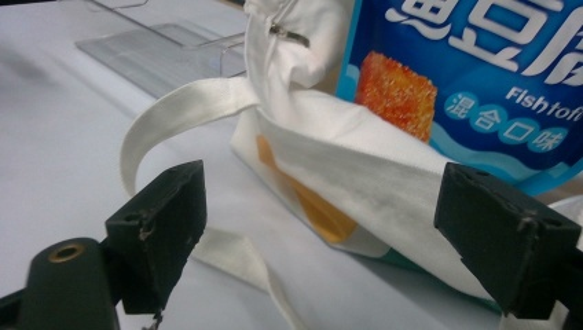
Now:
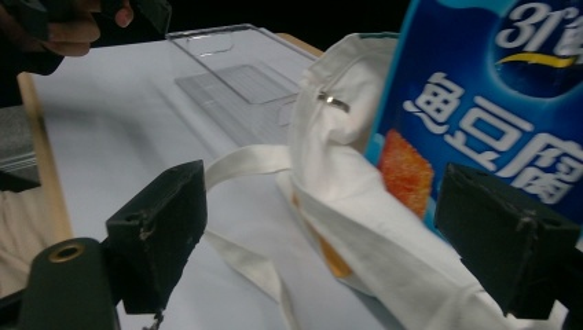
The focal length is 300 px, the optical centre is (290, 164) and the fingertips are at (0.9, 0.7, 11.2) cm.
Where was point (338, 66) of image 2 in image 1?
out of view
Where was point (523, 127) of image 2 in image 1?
[552, 7]
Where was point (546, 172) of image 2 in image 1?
out of view
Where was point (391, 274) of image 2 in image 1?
[423, 218]
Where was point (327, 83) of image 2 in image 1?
[280, 11]
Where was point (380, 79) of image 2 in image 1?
[341, 4]
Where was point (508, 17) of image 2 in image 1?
out of view
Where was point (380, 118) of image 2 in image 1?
[351, 45]
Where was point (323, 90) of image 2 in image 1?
[276, 20]
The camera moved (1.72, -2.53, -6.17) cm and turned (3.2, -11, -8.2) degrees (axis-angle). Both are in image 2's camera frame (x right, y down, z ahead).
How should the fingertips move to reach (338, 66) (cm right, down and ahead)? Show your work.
In image 1: out of view, so can't triangulate
Depth by eye ≈ 30.8 cm
Right of the camera = (x - centre x) · depth / focal length = (338 - 290) · 30.8 / 300 = 4.9 cm
Down from the camera = (y - centre y) · depth / focal length = (66 - 164) · 30.8 / 300 = -10.1 cm
Offset = (right, down, depth) - fingertips = (4.9, -10.1, 30.8) - (0.9, 0.7, 11.2) = (4.0, -10.8, 19.6) cm
If I closed now, would that point be between the fingertips? no
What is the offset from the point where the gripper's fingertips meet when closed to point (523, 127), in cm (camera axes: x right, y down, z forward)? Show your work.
In image 1: (552, 7)
Lens distortion: small
Without the rotation = (552, 7) rotated by (-3.2, 11, 8.2) degrees = (691, 45)
Disparity in x = 691 - 523 = 168 px
Pixels from centre = 691 - 290 = 401 px
Depth = (focal length · move right - pixels from centre · move ahead) / disparity = (300 · 1.72 - 401 · (-6.17)) / 168 = (516 - (-2474.17)) / 168 = 2990.17 / 168 = 17.8 cm
Right of the camera ≈ 14.0 cm
Down from the camera ≈ -2.2 cm
Offset = (right, down, depth) - fingertips = (14.0, -2.2, 17.8) - (0.9, 0.7, 11.2) = (13.1, -2.9, 6.6) cm
If I closed now, would that point be between the fingertips? no
